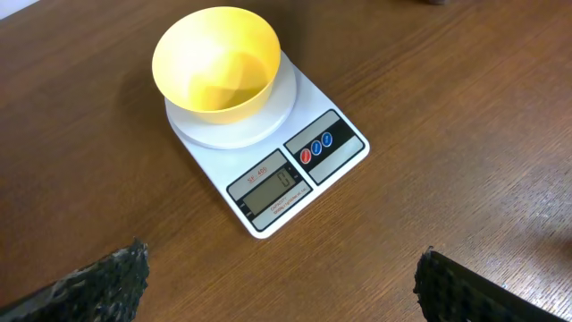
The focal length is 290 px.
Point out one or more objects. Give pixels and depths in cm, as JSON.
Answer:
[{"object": "pale-yellow bowl", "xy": [216, 58], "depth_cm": 31.6}, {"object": "scale", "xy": [267, 193], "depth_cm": 28.8}]

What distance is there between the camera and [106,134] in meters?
0.341

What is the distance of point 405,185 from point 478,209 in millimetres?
75

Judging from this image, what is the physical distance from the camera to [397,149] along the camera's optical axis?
318 millimetres

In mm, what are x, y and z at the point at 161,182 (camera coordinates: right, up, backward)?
(-137, -22, -316)

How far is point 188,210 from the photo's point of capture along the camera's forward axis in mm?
304

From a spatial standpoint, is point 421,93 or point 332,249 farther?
point 421,93

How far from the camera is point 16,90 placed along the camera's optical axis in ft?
1.213

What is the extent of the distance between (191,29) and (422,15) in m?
0.298

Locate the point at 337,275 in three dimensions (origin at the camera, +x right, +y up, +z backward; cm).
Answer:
(4.8, -10.8, -27.6)

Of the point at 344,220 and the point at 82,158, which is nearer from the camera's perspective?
the point at 344,220

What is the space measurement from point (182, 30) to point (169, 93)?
0.069 m

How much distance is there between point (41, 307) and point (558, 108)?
45.7cm

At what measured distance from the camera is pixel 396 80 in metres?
0.349

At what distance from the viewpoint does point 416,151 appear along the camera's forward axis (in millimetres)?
316

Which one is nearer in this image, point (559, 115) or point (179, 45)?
point (179, 45)

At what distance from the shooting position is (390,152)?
1.040 feet

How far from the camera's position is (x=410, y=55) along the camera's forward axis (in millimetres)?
362
